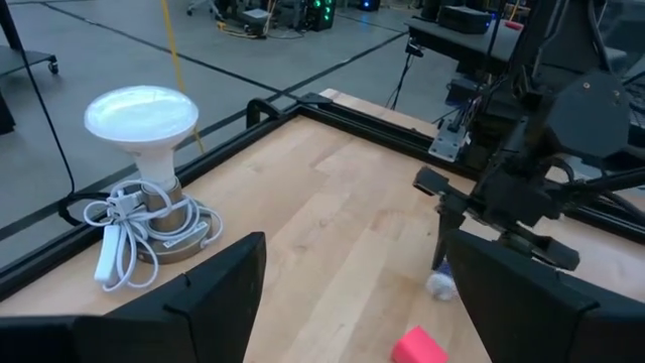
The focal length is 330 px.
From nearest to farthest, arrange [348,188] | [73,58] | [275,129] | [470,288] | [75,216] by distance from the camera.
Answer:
[470,288]
[348,188]
[275,129]
[75,216]
[73,58]

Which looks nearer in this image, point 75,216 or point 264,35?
point 75,216

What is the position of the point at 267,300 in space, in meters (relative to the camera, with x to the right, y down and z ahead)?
(-0.062, 0.123, 0.347)

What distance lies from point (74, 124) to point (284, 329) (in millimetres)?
2405

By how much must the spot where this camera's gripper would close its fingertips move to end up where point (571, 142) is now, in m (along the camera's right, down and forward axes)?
(0.186, -0.053, 0.148)

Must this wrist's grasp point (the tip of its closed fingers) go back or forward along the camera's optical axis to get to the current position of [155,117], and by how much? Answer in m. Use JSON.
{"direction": "forward", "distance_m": 0.180}

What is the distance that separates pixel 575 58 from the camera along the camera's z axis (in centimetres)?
34.0

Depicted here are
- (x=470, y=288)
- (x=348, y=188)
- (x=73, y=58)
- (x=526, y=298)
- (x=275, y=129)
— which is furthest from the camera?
(x=73, y=58)

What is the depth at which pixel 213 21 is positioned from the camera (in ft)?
14.458

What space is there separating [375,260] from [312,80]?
10.168 ft

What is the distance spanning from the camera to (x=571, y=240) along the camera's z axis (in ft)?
1.647

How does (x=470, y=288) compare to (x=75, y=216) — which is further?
(x=75, y=216)

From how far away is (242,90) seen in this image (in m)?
2.889

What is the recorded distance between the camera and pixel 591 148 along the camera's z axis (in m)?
0.253

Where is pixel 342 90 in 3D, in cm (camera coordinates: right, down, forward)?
(16.6, -93.7, 322.2)

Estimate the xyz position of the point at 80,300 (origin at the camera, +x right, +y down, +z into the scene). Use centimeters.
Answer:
(-24.0, 11.3, 31.5)

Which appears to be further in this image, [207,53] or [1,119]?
[207,53]

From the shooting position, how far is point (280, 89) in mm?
3010

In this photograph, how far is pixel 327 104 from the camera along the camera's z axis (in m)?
0.719

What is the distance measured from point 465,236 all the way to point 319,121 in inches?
24.00

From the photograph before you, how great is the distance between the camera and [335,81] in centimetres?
336.3

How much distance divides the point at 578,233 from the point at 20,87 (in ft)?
10.728

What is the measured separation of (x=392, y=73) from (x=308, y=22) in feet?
6.068

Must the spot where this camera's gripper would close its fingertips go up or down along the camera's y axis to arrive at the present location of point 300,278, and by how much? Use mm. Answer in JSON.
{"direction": "down", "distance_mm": 89}

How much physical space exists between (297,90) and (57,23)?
9.107 feet

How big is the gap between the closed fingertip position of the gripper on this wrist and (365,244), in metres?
0.331

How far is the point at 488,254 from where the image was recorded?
8.4cm
